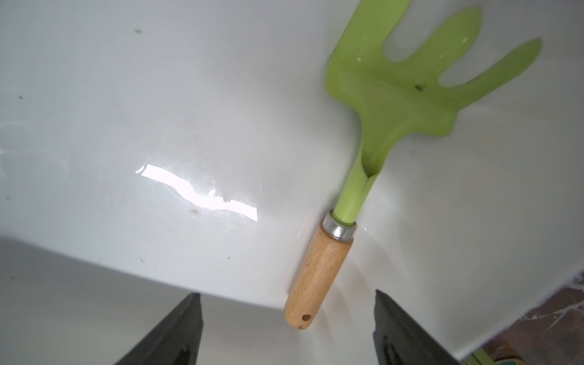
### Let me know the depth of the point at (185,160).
About 4.3in.

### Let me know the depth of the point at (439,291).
About 4.0in.

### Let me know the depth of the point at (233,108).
About 4.0in.

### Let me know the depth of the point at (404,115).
About 4.3in.

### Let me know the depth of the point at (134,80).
About 3.6in.

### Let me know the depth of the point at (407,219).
About 4.9in.

